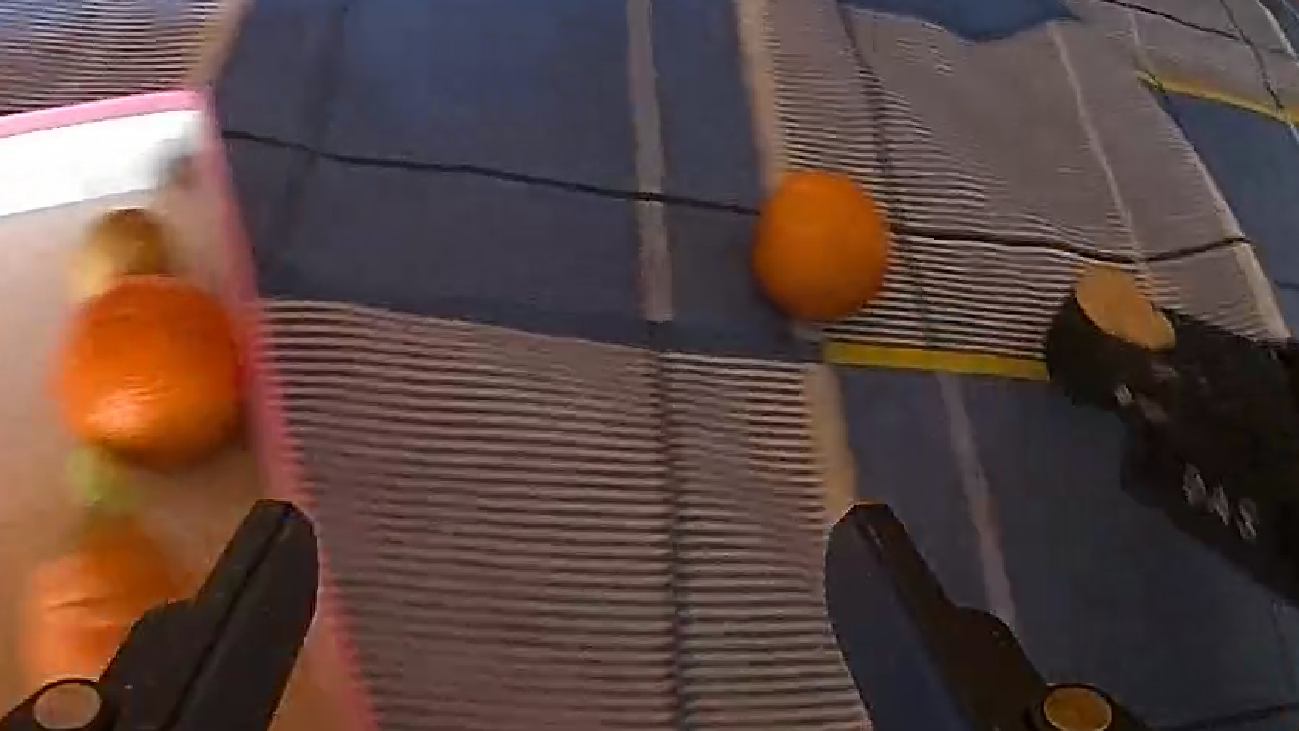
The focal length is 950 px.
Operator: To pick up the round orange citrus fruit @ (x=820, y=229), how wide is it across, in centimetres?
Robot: 3.4 centimetres
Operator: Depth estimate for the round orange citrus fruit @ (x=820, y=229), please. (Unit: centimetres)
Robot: 22.9 centimetres
